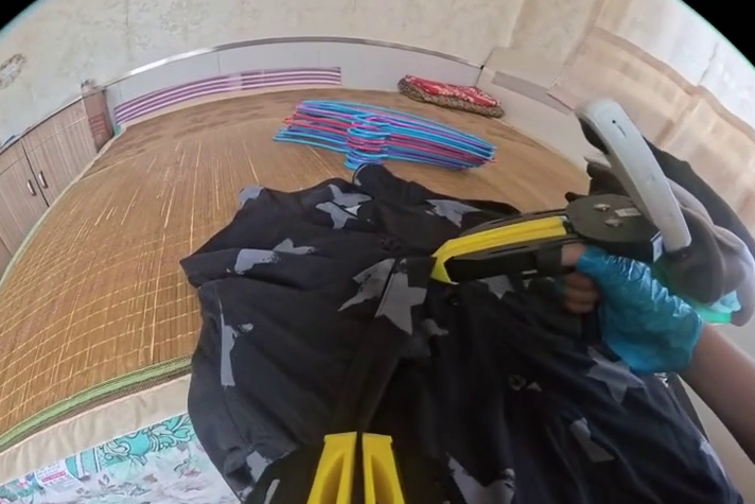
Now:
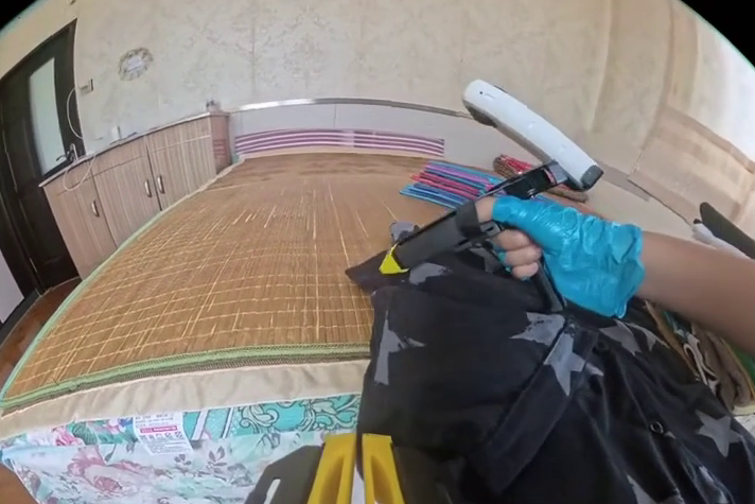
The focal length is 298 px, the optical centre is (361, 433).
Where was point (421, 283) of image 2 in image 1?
[248, 271]
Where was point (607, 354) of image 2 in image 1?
[460, 308]
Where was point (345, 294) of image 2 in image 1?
[180, 296]
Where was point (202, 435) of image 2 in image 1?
[83, 473]
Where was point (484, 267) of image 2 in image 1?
[332, 224]
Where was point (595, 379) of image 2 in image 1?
[435, 341]
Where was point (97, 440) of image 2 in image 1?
[17, 496]
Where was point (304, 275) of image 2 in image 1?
[147, 281]
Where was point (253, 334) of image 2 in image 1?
[101, 369]
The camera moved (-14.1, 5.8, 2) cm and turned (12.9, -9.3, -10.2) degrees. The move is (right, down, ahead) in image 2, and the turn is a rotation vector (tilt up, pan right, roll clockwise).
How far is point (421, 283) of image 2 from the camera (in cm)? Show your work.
In image 1: (248, 271)
Lens distortion: too large to triangulate
Depth by eye ≈ 37.3 cm
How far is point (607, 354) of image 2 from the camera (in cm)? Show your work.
In image 1: (460, 308)
Lens distortion: too large to triangulate
Depth by eye ≈ 32.4 cm
